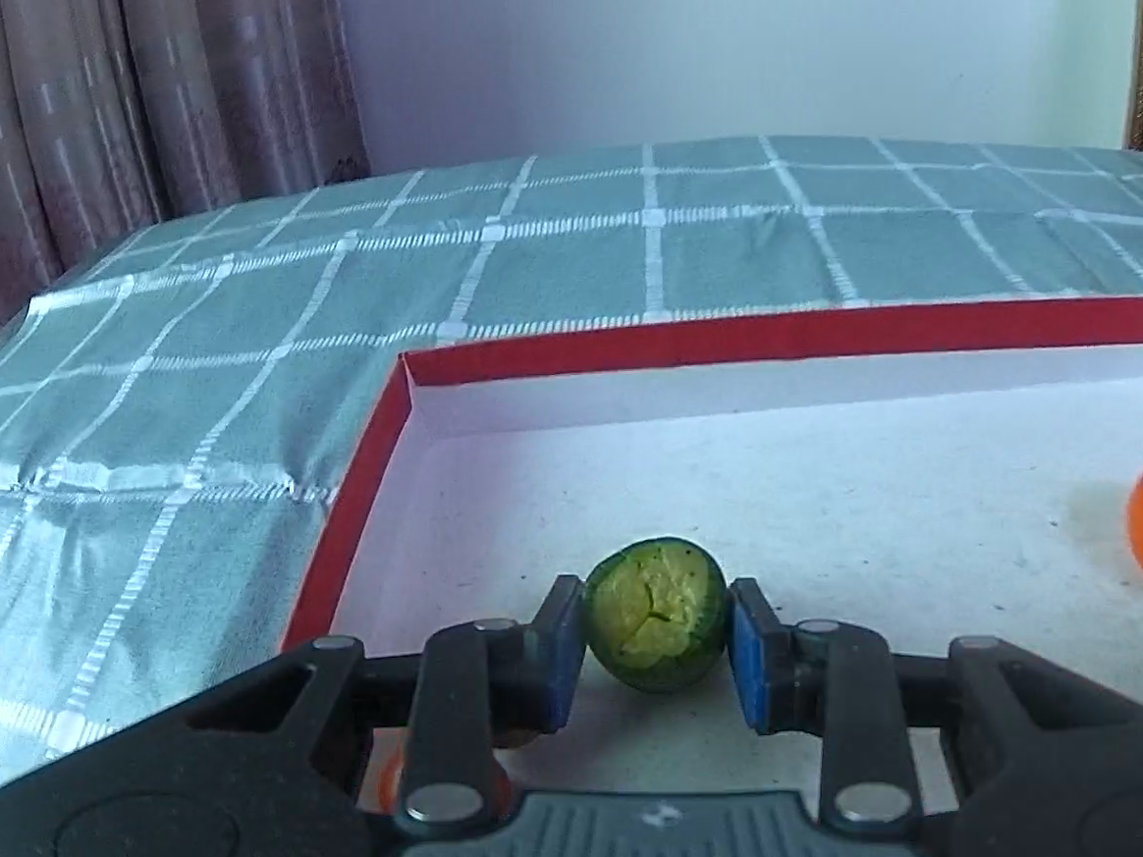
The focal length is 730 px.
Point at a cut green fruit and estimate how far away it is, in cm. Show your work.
Location: (656, 598)
Opposite edges: (656, 538), (656, 691)
Size in pixels = 691 - 538 = 153 px
Real size ≈ 3.1 cm
Distance from the camera = focal length * real size / size in pixels = 730 * 3.1 / 153 = 14.8 cm
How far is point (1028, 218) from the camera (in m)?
0.398
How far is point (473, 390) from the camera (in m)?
0.243
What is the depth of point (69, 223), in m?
0.612
